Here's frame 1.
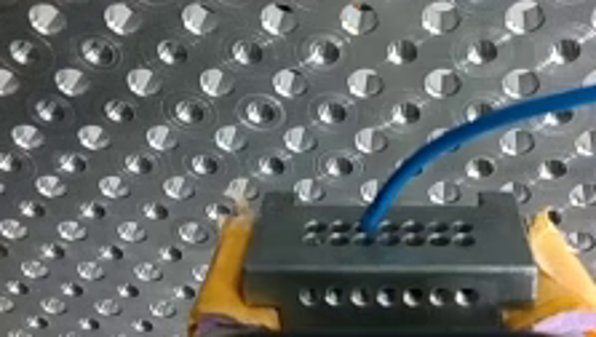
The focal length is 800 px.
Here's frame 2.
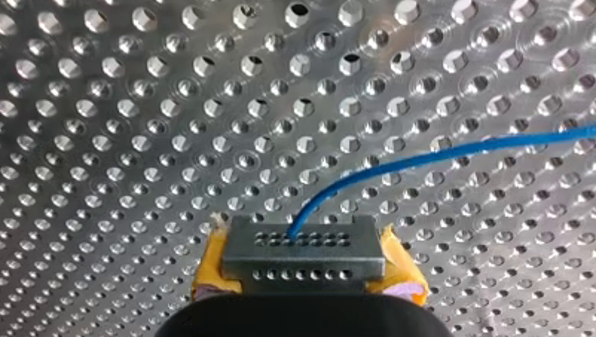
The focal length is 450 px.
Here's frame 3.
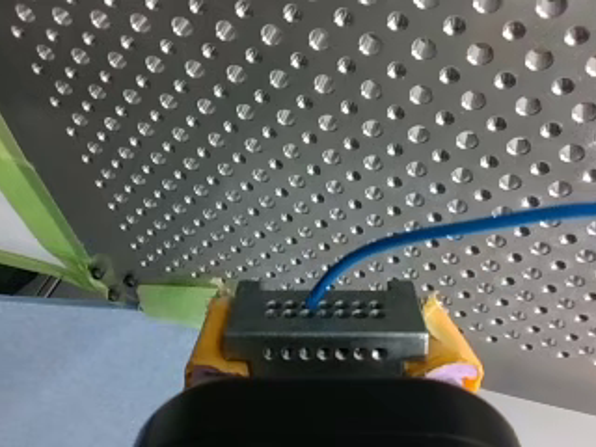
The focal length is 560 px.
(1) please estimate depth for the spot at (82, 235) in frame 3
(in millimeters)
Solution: 406 mm.
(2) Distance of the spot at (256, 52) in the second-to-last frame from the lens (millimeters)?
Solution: 180 mm.
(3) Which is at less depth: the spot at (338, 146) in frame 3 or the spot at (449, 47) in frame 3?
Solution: The spot at (449, 47) in frame 3.
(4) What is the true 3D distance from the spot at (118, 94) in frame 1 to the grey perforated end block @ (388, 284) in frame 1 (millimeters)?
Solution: 134 mm.
